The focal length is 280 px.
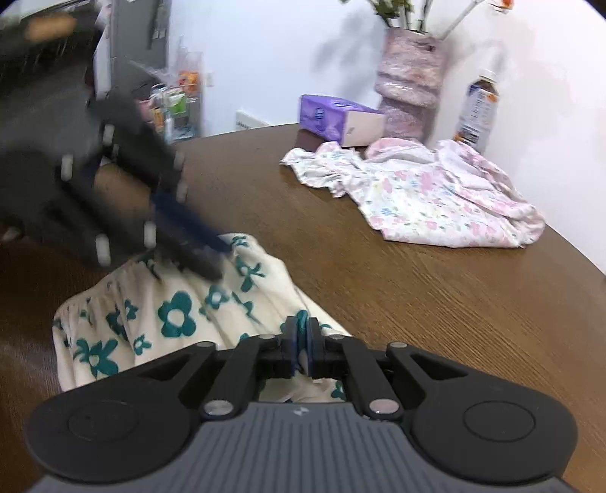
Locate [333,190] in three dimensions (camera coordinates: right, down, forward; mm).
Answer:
(36, -75, 318)

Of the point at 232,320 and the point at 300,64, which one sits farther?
the point at 300,64

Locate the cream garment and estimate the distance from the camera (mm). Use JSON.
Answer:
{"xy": [170, 314], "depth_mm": 136}

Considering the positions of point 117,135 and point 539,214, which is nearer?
point 117,135

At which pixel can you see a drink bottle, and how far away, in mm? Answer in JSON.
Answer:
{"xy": [477, 110], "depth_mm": 371}

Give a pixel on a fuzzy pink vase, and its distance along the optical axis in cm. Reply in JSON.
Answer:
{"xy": [410, 83], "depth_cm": 41.8}

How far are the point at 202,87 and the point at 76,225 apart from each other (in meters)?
1.743

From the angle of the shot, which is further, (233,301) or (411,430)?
(233,301)

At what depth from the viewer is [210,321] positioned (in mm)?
143

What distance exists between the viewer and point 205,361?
77 mm

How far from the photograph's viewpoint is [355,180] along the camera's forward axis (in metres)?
0.324

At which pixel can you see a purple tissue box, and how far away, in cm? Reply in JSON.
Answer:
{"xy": [336, 119], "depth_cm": 42.1}

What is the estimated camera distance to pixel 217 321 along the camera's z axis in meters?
0.146

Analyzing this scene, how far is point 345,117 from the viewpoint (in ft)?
1.329

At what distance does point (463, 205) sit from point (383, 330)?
0.697 feet

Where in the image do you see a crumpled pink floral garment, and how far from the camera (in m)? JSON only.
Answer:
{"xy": [435, 197], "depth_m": 0.306}

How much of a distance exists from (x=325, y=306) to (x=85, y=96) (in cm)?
22.8

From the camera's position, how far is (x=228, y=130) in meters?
1.332

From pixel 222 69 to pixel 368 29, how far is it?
94.8 cm

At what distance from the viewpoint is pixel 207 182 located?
0.321m

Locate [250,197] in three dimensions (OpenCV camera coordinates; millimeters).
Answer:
(-57, -64, 301)

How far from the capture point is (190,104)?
1469 mm
